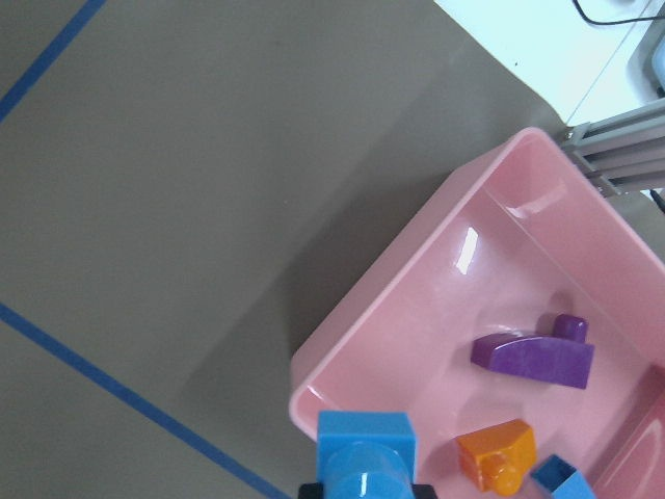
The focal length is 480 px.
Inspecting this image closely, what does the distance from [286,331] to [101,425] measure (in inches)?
6.12

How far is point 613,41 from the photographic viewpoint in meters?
0.576

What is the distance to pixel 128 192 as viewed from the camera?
0.366 meters

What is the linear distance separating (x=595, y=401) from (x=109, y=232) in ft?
1.481

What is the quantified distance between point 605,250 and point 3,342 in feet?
1.493

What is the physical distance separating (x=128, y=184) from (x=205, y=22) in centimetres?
13.9

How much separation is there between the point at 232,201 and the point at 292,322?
10.9 centimetres

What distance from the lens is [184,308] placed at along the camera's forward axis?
37.6 centimetres

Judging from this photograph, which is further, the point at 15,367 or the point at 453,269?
the point at 453,269

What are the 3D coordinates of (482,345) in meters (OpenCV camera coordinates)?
(0.128, 0.080, 0.413)

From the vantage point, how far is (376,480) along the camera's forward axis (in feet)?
0.433

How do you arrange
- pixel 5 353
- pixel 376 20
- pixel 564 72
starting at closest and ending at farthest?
1. pixel 5 353
2. pixel 376 20
3. pixel 564 72

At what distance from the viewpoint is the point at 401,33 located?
0.408 m

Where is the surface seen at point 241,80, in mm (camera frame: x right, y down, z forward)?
(-72, -136, 382)

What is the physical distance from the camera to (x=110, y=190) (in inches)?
14.31

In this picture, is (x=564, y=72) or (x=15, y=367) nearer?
(x=15, y=367)

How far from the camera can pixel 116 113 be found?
36.3cm

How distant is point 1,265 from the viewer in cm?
34.9

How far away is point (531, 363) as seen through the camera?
40.2 cm

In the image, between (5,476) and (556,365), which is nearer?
(5,476)

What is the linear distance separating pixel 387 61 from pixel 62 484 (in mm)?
419

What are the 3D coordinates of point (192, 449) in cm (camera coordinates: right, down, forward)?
(-11.0, 15.5, 37.9)

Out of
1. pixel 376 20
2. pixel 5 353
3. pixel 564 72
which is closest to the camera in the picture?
pixel 5 353
